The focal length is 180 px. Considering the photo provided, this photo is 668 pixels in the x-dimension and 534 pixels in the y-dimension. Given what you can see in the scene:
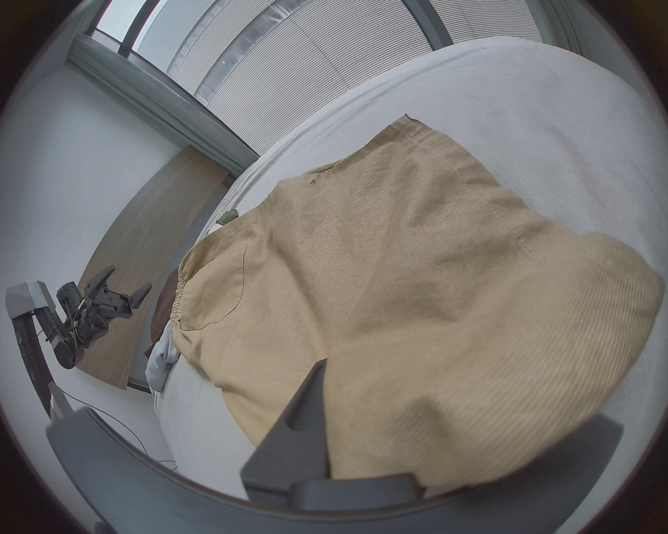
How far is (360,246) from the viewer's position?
0.366 feet

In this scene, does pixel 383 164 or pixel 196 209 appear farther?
pixel 196 209

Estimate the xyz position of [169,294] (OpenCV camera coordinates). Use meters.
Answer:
(-0.502, 0.081, 0.433)

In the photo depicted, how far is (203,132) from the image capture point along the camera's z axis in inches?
33.57

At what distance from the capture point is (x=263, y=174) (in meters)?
0.533

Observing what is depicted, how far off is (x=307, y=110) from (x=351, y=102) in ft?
2.342

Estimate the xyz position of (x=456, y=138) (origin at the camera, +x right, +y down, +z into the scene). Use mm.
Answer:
(107, -113, 116)

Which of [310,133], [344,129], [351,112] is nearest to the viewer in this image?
[344,129]

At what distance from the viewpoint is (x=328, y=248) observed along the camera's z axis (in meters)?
0.120

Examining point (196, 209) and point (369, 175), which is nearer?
point (369, 175)

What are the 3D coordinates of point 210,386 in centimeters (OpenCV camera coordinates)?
(-15.7, 15.1, 17.7)

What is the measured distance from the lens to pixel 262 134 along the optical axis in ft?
3.307

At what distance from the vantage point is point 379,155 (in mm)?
130

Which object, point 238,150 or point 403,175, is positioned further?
point 238,150

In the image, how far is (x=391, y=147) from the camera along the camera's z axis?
5.01 inches

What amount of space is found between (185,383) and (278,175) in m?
0.481

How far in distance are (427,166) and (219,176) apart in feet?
4.825

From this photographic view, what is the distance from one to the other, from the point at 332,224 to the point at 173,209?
119.9cm

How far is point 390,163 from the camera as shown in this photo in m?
0.121

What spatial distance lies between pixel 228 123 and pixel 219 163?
301 mm

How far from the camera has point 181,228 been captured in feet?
2.750

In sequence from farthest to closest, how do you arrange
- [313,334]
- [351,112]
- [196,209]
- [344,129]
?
1. [196,209]
2. [351,112]
3. [344,129]
4. [313,334]

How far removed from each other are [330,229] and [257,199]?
365mm
